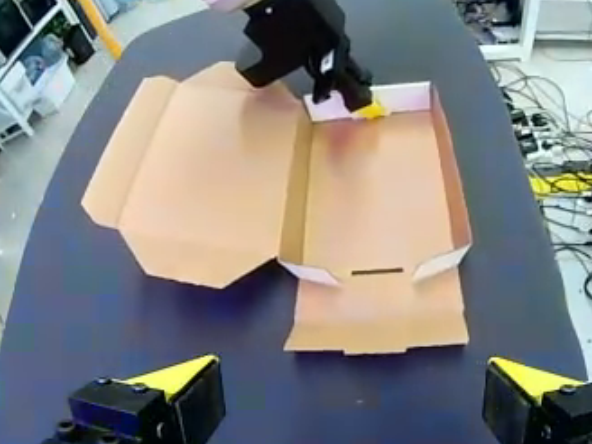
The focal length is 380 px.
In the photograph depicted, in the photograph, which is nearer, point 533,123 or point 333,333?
point 333,333

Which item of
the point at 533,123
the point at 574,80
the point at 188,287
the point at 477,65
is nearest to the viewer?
the point at 188,287

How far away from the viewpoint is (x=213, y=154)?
1.142 ft

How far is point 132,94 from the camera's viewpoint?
0.60 metres

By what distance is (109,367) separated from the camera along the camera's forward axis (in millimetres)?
342

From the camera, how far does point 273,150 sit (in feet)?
1.17

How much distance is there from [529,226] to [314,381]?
23.0cm

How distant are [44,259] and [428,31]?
639 millimetres

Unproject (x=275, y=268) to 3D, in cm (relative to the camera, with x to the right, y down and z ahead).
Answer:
(-1.9, 4.2, 34.6)

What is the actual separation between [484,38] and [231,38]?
4.725ft

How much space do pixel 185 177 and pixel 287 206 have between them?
0.10m

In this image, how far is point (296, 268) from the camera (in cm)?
31.7

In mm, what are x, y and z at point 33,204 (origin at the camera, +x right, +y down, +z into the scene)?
(-1625, -107, 1936)

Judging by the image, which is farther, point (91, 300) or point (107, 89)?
point (107, 89)

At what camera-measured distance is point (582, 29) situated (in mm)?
1290

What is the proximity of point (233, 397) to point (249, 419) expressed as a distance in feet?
0.08

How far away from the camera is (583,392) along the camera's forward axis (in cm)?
6.1

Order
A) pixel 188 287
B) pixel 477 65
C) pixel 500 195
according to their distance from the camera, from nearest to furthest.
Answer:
pixel 500 195
pixel 188 287
pixel 477 65

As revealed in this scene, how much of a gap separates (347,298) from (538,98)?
1.49 meters

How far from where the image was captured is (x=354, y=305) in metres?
0.30

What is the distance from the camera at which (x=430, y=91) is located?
375 mm

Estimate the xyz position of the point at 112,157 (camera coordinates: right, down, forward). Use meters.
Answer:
(-0.174, -0.059, 0.327)

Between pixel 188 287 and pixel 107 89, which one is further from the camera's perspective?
pixel 107 89
